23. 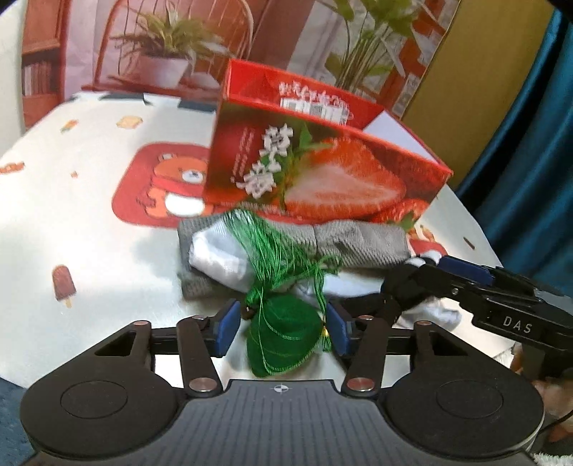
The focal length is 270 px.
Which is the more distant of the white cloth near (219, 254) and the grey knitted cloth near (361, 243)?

The grey knitted cloth.

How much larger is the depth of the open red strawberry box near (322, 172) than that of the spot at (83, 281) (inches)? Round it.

4 inches.

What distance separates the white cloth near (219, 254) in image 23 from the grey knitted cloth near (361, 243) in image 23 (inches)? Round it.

6 inches.

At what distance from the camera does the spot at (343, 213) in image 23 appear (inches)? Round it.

13 inches.

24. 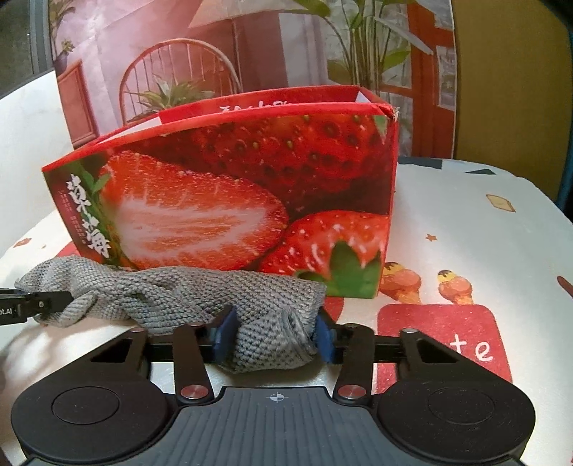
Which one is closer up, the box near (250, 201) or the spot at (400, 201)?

The box near (250, 201).

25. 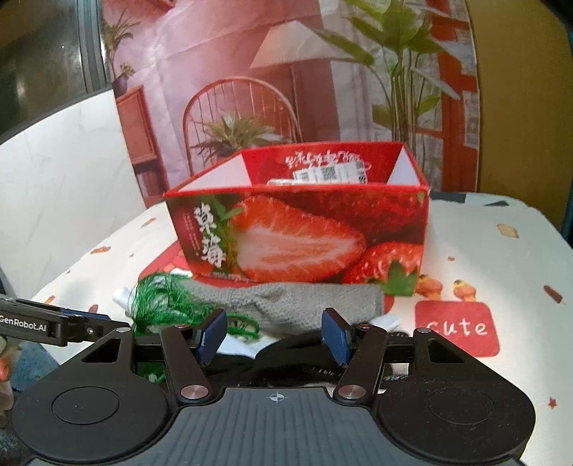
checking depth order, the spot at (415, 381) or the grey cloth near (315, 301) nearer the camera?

The spot at (415, 381).

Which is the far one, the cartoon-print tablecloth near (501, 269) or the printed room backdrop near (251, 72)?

The printed room backdrop.

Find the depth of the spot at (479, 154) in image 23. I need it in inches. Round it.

25 inches.

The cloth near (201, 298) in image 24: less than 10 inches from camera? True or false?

True.

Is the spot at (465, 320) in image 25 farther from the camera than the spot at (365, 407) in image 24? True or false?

True.

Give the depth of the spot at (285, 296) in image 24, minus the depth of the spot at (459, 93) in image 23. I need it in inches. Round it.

-18 inches.

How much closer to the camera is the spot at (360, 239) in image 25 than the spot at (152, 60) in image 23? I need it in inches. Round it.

9 inches.

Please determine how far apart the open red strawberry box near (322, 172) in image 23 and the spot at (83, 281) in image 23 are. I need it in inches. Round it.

10 inches.

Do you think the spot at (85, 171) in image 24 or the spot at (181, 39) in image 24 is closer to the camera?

The spot at (85, 171) in image 24.

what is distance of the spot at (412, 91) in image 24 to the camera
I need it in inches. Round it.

18 inches.

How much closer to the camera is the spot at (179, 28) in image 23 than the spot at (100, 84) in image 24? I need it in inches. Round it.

6 inches.

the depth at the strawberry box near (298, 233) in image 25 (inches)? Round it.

11 inches.

